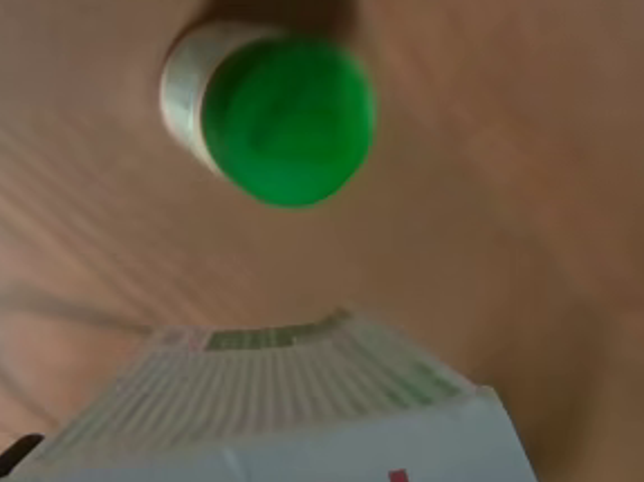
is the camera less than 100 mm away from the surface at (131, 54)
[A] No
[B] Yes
A
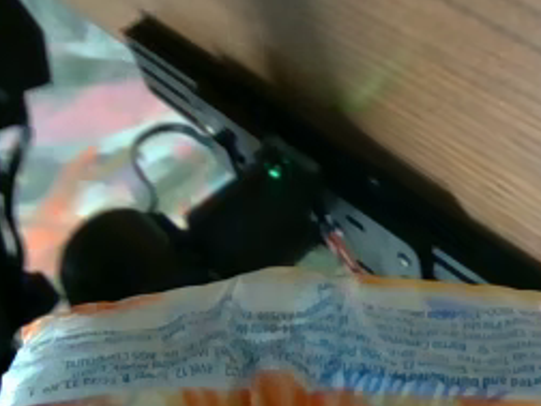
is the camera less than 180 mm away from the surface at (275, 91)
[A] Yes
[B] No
B
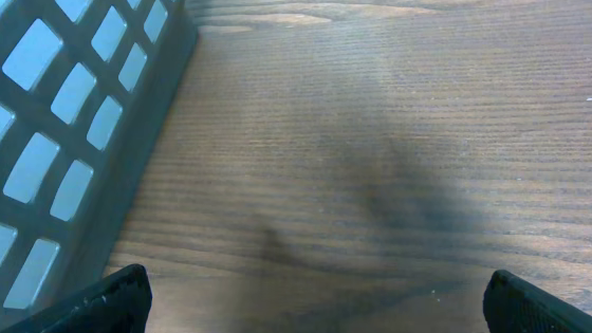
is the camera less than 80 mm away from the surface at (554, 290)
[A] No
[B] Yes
A
